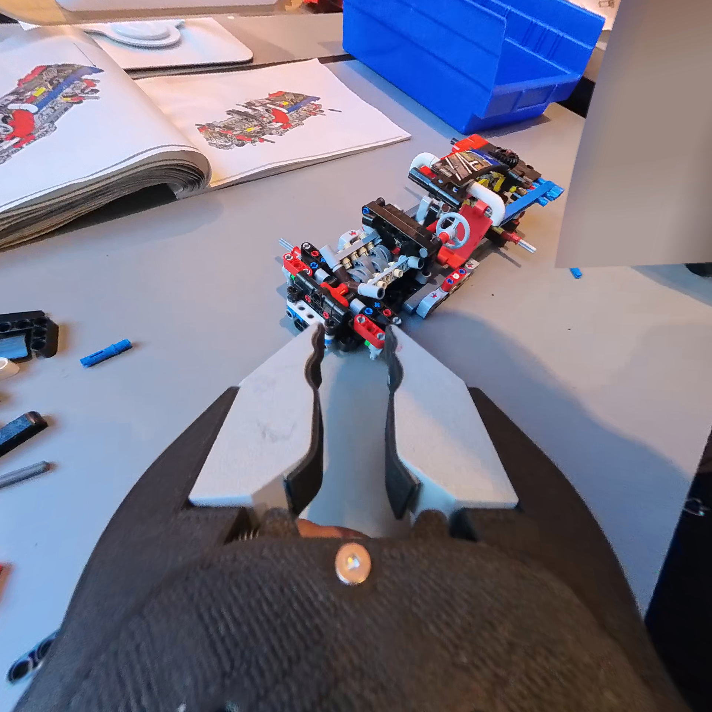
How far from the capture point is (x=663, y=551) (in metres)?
0.163

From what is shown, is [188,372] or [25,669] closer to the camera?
[25,669]

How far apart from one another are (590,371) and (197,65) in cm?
53.3

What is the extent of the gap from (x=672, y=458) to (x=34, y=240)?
444 mm

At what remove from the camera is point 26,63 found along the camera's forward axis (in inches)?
9.24

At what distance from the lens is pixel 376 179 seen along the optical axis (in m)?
0.299

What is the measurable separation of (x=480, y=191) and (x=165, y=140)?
22.6 cm

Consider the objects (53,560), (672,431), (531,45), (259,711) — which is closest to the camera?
(259,711)

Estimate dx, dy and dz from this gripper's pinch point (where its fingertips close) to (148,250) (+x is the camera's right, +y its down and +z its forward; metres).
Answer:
(-0.146, -0.060, 0.059)

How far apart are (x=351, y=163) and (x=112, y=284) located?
0.244m

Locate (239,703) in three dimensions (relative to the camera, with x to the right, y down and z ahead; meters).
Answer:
(-0.014, 0.043, 0.037)

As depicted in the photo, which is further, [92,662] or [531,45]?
[531,45]

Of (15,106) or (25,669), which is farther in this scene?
(15,106)

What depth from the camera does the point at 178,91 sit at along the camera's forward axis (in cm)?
31.1

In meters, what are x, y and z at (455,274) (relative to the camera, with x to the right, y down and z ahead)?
(0.073, -0.060, 0.219)

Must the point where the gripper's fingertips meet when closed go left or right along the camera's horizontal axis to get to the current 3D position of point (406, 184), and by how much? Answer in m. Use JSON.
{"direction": "right", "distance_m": 0.052}

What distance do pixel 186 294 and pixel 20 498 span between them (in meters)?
0.128

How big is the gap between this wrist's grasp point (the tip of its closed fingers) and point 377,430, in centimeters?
6.3

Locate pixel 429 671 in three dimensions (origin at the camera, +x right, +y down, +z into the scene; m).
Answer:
(0.010, 0.042, 0.039)

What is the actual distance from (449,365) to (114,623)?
0.189 meters

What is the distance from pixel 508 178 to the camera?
9.55 inches

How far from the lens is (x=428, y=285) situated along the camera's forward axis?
0.219 m

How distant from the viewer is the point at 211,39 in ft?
1.291

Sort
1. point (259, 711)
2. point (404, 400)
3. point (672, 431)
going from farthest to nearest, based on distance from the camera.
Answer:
1. point (672, 431)
2. point (404, 400)
3. point (259, 711)

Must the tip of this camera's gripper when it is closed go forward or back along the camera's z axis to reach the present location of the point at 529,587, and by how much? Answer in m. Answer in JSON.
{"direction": "back", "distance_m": 0.105}

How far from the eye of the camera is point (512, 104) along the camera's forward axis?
14.41 inches

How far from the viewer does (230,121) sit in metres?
0.297
